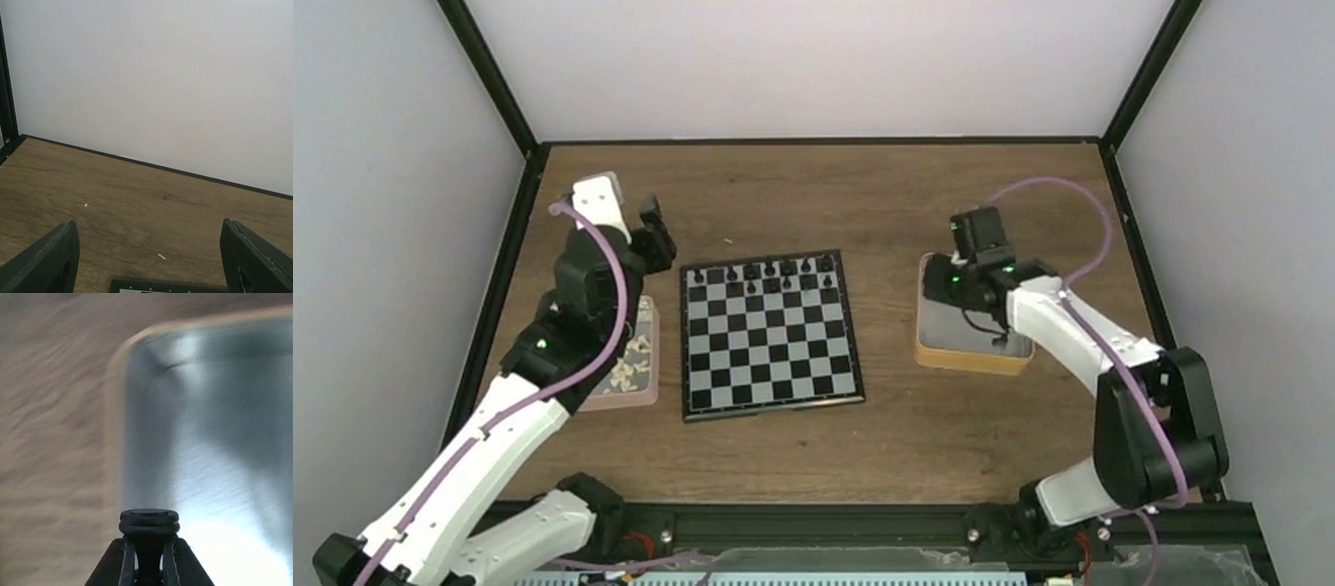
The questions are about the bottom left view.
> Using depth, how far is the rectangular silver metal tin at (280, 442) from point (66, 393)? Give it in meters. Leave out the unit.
0.12
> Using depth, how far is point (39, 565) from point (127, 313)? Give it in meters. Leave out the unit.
0.16
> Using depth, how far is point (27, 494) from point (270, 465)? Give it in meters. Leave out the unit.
0.14
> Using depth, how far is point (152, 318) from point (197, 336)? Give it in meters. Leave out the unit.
0.04
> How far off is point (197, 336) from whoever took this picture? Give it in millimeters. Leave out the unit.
168
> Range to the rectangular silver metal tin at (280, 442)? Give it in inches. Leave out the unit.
7
